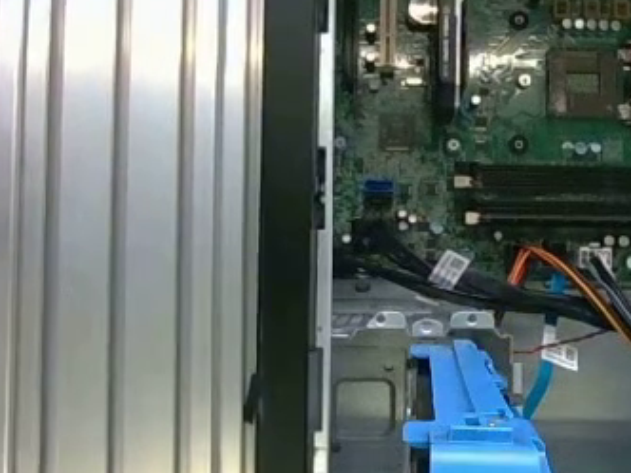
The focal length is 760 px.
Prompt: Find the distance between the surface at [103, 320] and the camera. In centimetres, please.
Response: 47.5 centimetres

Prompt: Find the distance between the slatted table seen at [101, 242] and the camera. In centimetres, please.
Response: 47.8 centimetres

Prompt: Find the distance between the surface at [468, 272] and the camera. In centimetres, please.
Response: 36.9 centimetres

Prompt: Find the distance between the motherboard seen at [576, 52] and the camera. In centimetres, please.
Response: 43.3 centimetres

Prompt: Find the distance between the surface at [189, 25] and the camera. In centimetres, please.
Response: 47.9 centimetres

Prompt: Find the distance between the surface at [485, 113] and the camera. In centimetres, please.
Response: 43.9 centimetres

